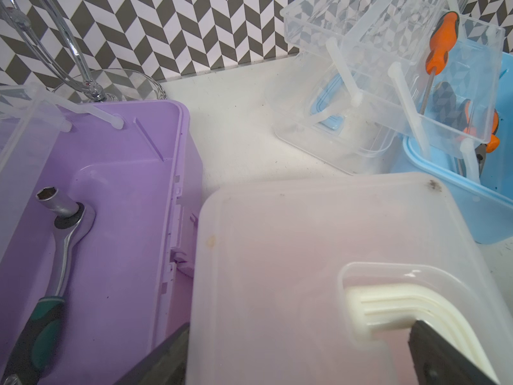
Looking at the image, how far left or right of the fingertips is the white handle at column 397, row 300? [mm] Leave out the unit. Positive means right.
43
From the end effector's own viewpoint, up or down to point at the white handle at column 397, row 300?
up
By how much should the gripper move forward to bring its tips level with the ratchet wrench at column 62, row 229? [mm] Leave out the unit.
114
